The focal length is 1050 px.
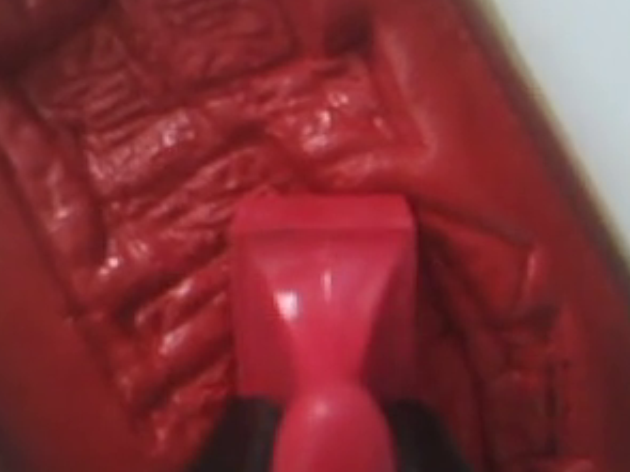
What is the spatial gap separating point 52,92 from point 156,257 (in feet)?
0.071

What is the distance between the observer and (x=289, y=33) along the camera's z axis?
4.69 inches

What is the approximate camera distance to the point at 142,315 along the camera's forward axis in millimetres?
119

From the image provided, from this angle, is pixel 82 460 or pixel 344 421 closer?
pixel 344 421

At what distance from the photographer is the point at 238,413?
113 millimetres

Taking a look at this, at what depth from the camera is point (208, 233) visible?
0.119 metres

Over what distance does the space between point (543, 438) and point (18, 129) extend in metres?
0.070

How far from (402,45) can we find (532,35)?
0.059 feet

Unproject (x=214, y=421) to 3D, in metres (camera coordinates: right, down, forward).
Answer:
(-0.011, 0.021, 0.119)

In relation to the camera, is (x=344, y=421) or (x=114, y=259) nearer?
(x=344, y=421)

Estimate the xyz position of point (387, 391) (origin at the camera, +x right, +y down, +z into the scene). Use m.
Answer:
(0.007, 0.015, 0.104)

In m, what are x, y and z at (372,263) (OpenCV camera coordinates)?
(0.006, 0.003, 0.104)

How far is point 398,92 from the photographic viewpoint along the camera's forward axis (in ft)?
0.393

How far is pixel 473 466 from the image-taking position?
12.2cm

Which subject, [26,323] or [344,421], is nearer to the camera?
[344,421]

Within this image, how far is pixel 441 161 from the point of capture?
0.392 ft

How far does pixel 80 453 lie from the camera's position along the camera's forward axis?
119 mm

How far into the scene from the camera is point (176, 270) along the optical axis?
11.9 cm
